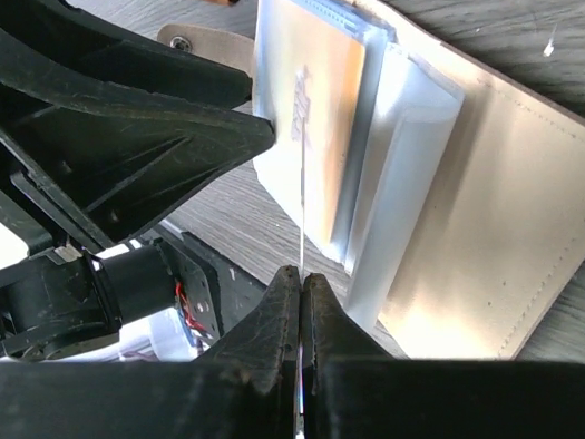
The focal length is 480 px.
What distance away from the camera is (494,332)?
140 mm

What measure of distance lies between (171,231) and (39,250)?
0.900 ft

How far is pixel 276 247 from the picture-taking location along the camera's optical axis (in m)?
0.27

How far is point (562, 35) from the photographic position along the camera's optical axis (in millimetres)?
104

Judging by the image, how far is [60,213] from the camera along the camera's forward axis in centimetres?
17.6

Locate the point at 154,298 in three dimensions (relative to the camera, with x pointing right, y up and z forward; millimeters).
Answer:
(-121, -69, 428)

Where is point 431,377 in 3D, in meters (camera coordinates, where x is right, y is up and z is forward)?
(0.010, -0.011, 0.034)

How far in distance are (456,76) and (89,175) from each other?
0.13m

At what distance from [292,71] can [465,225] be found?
8.9cm

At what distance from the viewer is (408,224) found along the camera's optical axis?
0.15 m

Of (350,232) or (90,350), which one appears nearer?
(350,232)

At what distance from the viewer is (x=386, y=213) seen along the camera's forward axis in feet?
0.49

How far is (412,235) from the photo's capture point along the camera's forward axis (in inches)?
6.24

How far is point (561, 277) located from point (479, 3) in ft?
0.23

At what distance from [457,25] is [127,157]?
12.3 centimetres

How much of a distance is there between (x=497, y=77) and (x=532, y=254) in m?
0.05

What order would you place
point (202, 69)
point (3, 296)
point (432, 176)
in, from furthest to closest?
point (3, 296) > point (202, 69) > point (432, 176)

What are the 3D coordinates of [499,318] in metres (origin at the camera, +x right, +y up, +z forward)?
(0.060, -0.029, 0.137)

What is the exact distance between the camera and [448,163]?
0.450 ft

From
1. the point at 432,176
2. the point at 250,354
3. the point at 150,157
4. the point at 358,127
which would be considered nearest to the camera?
the point at 250,354

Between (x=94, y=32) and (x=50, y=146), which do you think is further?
(x=94, y=32)

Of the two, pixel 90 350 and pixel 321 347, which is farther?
pixel 90 350

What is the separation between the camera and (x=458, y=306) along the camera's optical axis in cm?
14.9
